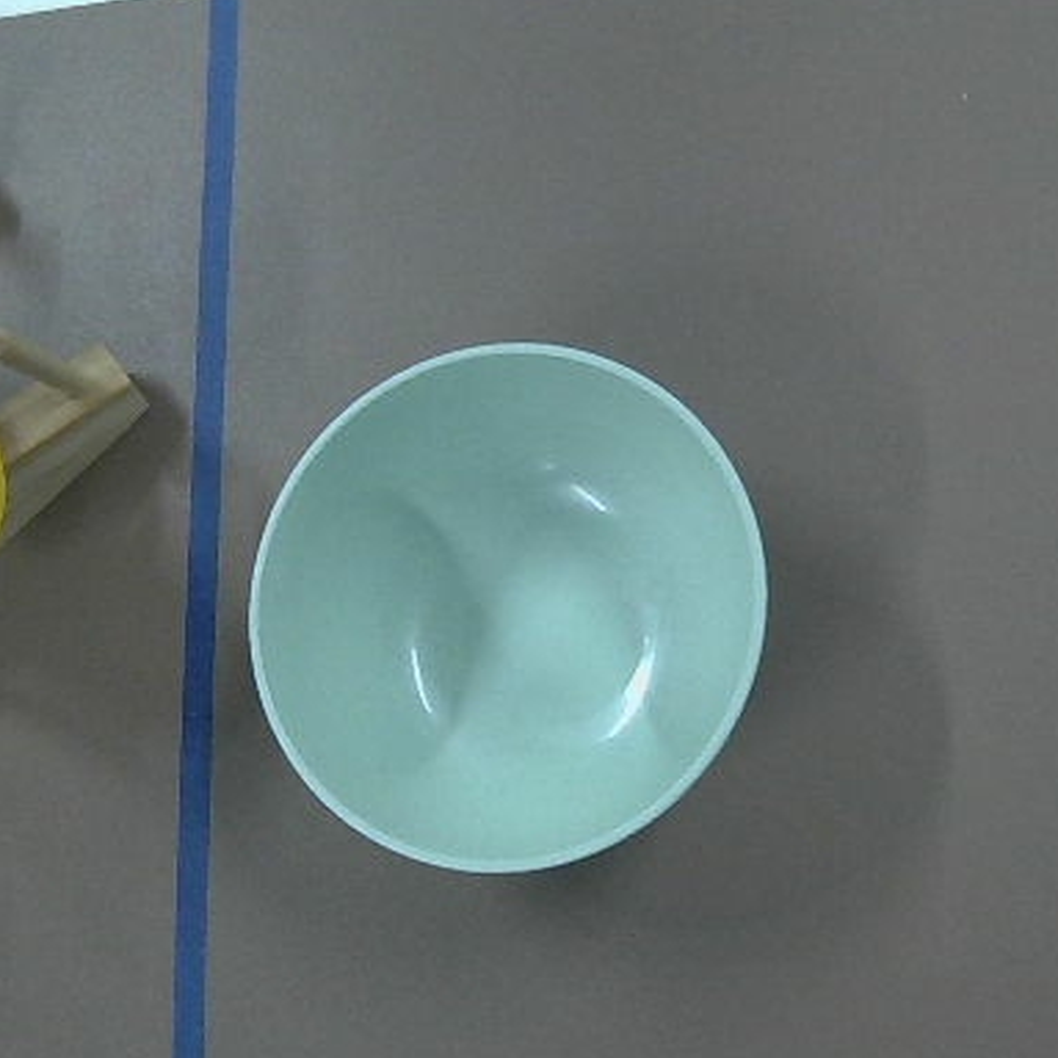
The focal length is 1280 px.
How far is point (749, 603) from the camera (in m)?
0.315
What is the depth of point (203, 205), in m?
0.419
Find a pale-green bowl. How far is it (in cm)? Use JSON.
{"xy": [512, 578], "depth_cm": 37.6}
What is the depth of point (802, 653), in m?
0.365
